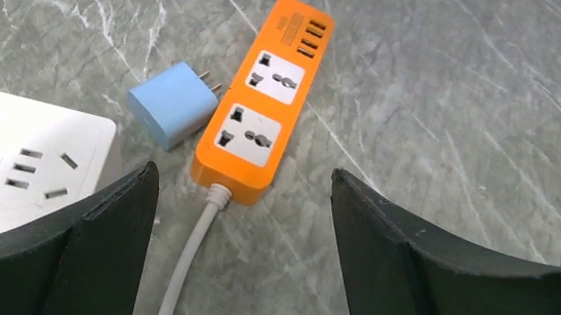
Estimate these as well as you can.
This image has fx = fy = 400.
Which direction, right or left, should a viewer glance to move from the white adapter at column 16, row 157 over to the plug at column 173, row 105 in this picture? right
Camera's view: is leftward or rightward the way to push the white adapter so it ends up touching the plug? rightward
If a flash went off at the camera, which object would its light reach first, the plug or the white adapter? the white adapter
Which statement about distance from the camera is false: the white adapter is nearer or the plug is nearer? the plug is nearer
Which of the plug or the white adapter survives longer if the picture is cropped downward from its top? the white adapter
